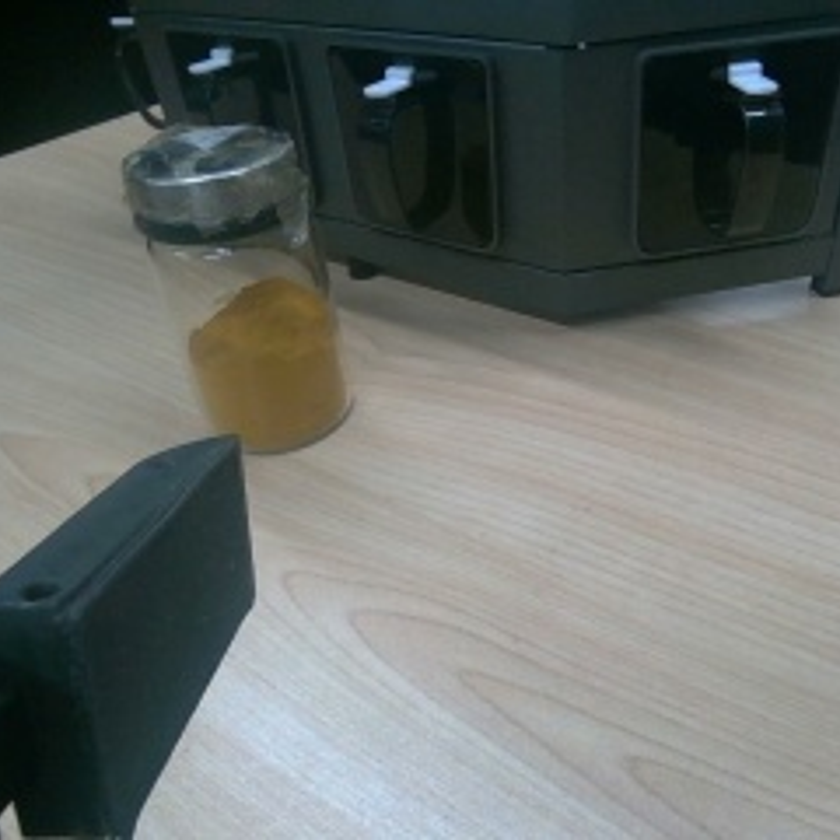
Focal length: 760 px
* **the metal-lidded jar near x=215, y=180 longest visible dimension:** 117 mm
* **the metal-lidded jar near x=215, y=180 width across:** 52 mm
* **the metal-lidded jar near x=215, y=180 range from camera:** 229 mm
